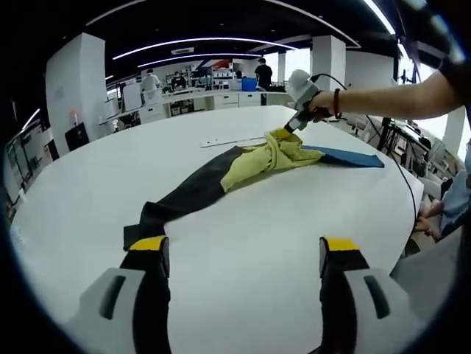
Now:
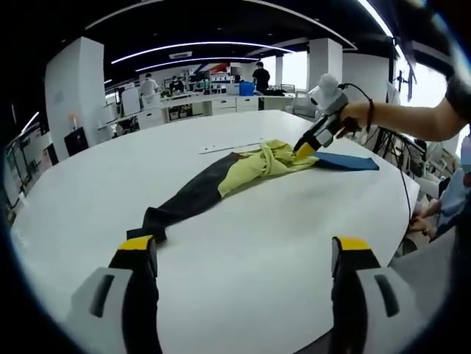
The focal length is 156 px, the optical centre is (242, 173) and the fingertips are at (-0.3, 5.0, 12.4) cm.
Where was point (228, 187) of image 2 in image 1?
[231, 181]
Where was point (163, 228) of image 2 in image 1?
[162, 224]
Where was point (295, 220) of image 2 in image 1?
[301, 217]
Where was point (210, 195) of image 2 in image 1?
[212, 190]
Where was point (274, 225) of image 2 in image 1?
[279, 222]
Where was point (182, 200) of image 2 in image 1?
[182, 194]
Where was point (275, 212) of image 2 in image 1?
[280, 208]
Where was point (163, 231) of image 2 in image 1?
[162, 227]
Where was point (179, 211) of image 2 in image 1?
[180, 206]
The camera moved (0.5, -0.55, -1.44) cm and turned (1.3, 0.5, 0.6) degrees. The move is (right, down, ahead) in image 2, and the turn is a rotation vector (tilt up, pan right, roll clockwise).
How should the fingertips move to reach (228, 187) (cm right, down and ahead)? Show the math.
Match in image 1: (231, 181)
Lens distortion: small
With the camera's turn undone = (231, 181) rotated by (-1.3, -0.5, -0.6) degrees = (230, 185)
Parallax in x = 230 − 228 = 2 px, too small to triangulate
Depth ≈ 34.9 cm
Right of the camera = (x − centre x) × depth / focal length = (228 − 242) × 34.9 / 156 = -3.1 cm
Down from the camera = (y − centre y) × depth / focal length = (187 − 173) × 34.9 / 156 = 3.1 cm
From the fingertips = (right, down, depth) − fingertips = (-3.1, 3.1, 34.9) − (-0.3, 5.0, 12.4) = (-2.8, -1.9, 22.5) cm
Between the fingers? no
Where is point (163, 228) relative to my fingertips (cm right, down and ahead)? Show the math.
Match in image 1: (162, 224)
Lens distortion: too large to triangulate
Depth ≈ 25.3 cm
Right of the camera ≈ -14.8 cm
Down from the camera ≈ 10.2 cm
From the fingertips = (right, down, depth) − fingertips = (-14.8, 10.2, 25.3) − (-0.3, 5.0, 12.4) = (-14.5, 5.2, 12.9) cm
Between the fingers? no
